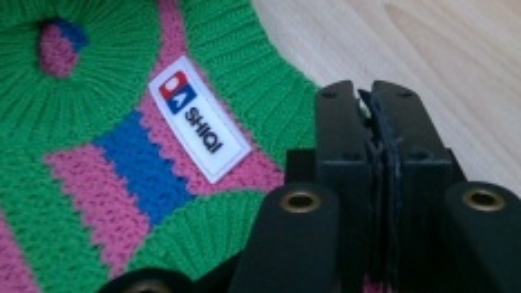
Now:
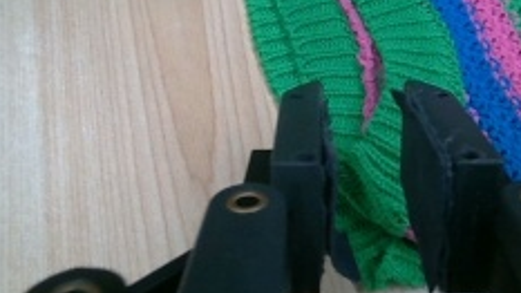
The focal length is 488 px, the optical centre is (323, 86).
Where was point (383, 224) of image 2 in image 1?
out of view
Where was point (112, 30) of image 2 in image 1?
out of view
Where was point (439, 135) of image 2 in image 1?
on the gripper
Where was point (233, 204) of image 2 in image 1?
on the gripper
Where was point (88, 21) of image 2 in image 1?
out of view
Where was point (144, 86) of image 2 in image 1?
out of view
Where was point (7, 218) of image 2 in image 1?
out of view
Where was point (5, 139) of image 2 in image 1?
out of view
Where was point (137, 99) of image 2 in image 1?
out of view
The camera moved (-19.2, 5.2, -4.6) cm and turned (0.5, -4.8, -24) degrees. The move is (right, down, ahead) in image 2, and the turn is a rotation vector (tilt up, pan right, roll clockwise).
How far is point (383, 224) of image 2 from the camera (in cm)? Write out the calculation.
Same point in image 1: out of view, so can't triangulate
Depth by eye ≈ 10.3 cm
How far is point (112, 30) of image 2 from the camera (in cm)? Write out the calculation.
Same point in image 1: out of view, so can't triangulate
Depth by eye ≈ 14.9 cm
